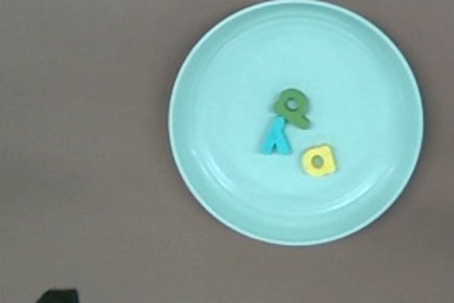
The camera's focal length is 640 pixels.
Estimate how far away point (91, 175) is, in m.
0.536
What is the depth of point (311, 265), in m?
0.546
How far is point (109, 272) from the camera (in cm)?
55.1
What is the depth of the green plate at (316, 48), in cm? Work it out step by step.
Physical size ≈ 19.8 cm
Opposite edges: (170, 122), (421, 122)
Apparent size = 421 − 170 = 251 px
Depth = focal length × physical size / apparent size = 640 × 19.8 / 251 = 50.5 cm
